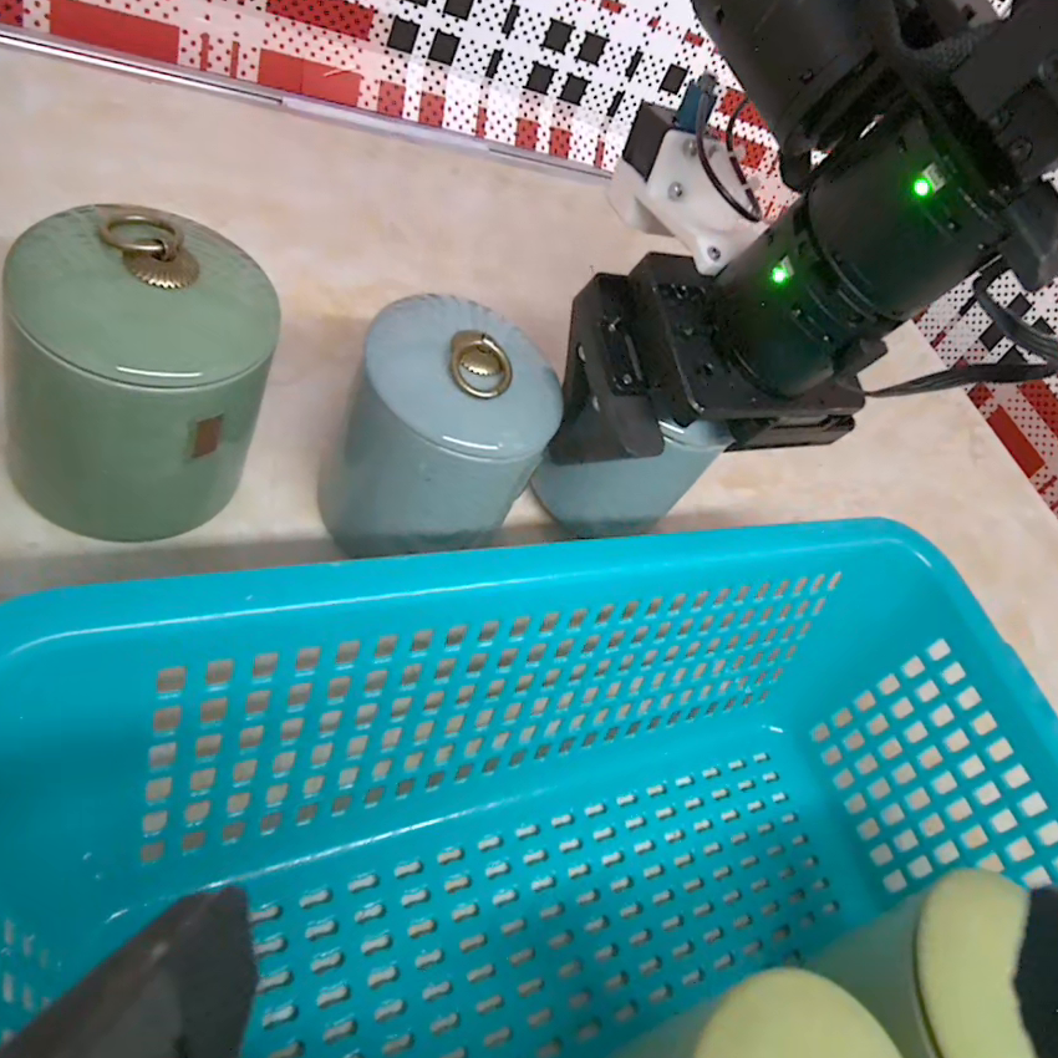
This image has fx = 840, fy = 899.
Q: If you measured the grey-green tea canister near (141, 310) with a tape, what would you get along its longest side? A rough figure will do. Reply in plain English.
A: Looks like 11 cm.
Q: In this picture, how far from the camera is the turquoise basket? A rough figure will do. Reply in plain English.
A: Depth: 33 cm.
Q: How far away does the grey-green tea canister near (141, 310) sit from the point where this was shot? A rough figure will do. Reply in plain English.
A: Roughly 27 cm from the viewpoint.
